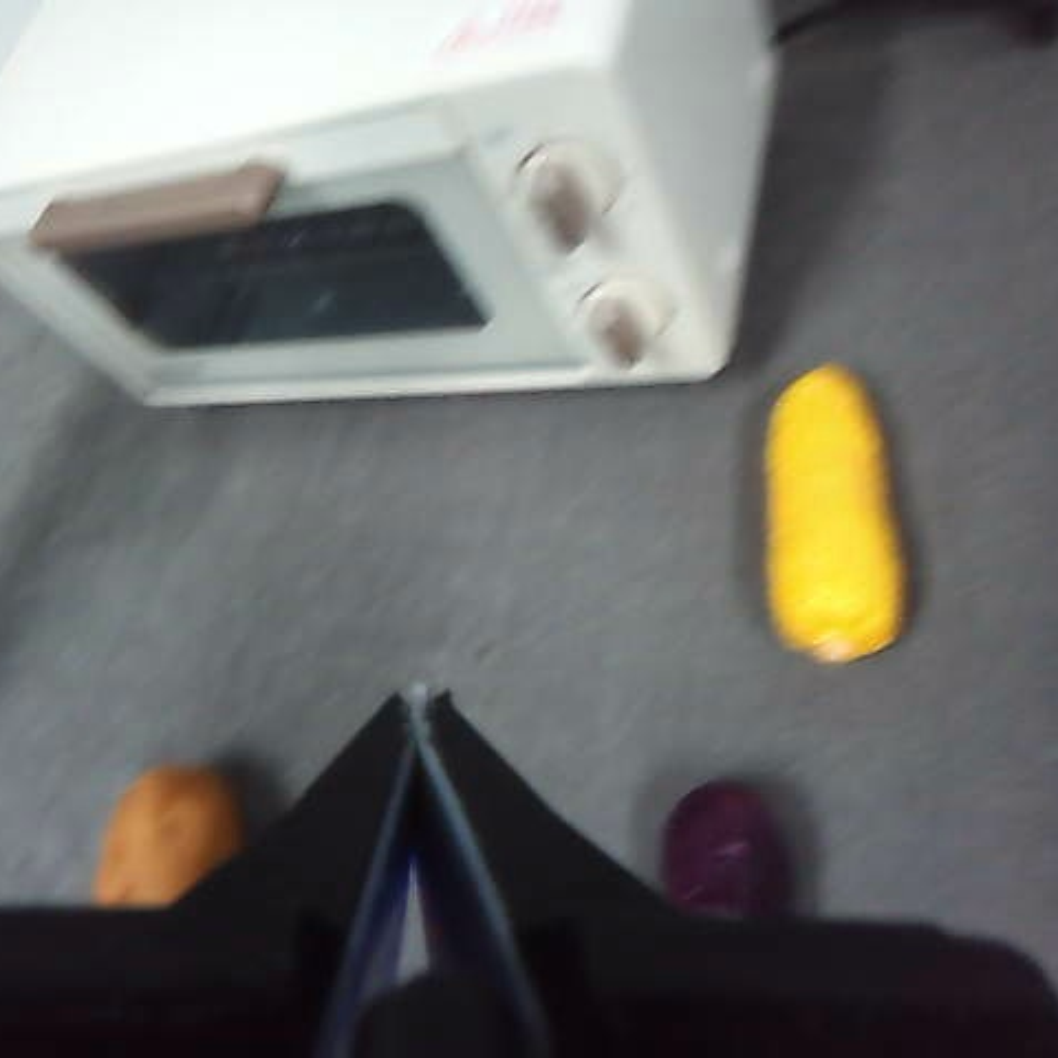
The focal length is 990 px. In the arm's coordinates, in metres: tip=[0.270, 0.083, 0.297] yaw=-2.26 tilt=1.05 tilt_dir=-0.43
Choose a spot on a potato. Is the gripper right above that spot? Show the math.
Potato: pixel (168, 832)
Where the gripper would land: (750, 1046)
Gap right in the image ≈ -0.225 m
Gap up in the image ≈ 0.087 m
Image right, in the arm's axes = (cos(yaw), sin(yaw)) = (cos(-2.26), sin(-2.26)) = (-0.636, -0.772)
Image up, in the arm's axes = (-sin(yaw), cos(yaw)) = (0.772, -0.636)
Move = gap right * image right + gap up * image up = -0.225 * (-0.636, -0.772) + 0.087 * (0.772, -0.636) = (0.210, 0.118) m
New position = tip + move = (0.270, 0.083) + (0.210, 0.118) = (0.480, 0.201) m
Length of the move = sqrt(0.210^2 + 0.118^2) = 0.241 m
Lined up (within 0.02 m)? 0.241 >= 0.02, so no
